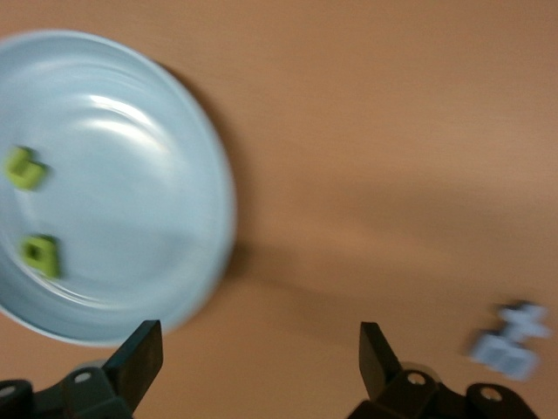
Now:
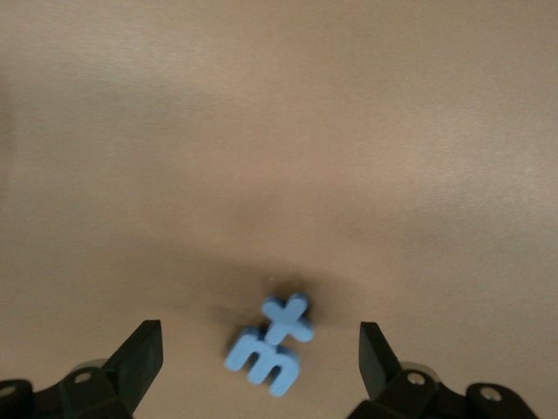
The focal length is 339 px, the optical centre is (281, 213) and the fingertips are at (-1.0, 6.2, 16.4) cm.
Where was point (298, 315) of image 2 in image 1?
[535, 318]
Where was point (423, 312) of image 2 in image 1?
out of view
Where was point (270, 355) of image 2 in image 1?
[513, 350]
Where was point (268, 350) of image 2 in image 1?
[510, 346]
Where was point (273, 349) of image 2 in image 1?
[514, 345]
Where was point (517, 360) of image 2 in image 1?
out of view
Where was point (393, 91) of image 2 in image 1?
out of view
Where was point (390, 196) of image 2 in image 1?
out of view
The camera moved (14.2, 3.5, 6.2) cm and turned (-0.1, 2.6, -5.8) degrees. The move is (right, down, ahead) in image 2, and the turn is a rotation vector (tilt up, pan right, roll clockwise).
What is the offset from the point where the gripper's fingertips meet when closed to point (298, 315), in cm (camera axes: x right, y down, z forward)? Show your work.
Match in image 1: (535, 318)
Lens distortion: small
With the camera's turn undone = (535, 318) rotated by (0.1, -2.6, 5.8) degrees = (500, 338)
Shift in x = 500 − 298 = 202 px
Pixels from centre = 500 − 281 = 219 px
Depth = (focal length × move right − pixels from centre × move ahead) ÷ shift = (339 × 14.2 − 219 × 6.2) ÷ 202 = (4813.8 − 1357.8) ÷ 202 = 3456 ÷ 202 = 17.1 cm
Right of the camera = (x − centre x) × depth ÷ focal length = (298 − 281) × 17.1 ÷ 339 = 0.9 cm
Down from the camera = (y − centre y) × depth ÷ focal length = (315 − 213) × 17.1 ÷ 339 = 5.1 cm
From the fingertips = (right, down, depth) − fingertips = (0.9, 5.1, 17.1) − (-1.0, 6.2, 16.4) = (1.9, -1.1, 0.7) cm
Between the fingers? maybe
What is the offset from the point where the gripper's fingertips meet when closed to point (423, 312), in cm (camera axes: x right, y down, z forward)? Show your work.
Match in image 1: out of view, so can't triangulate
Depth ≈ 17.4 cm
Right of the camera = (x − centre x) × depth ÷ focal length = (423 − 281) × 17.4 ÷ 339 = 7.3 cm
Down from the camera = (y − centre y) × depth ÷ focal length = (312 − 213) × 17.4 ÷ 339 = 5.1 cm
From the fingertips = (right, down, depth) − fingertips = (7.3, 5.1, 17.4) − (-1.0, 6.2, 16.4) = (8.3, -1.1, 1.0) cm
Between the fingers? no
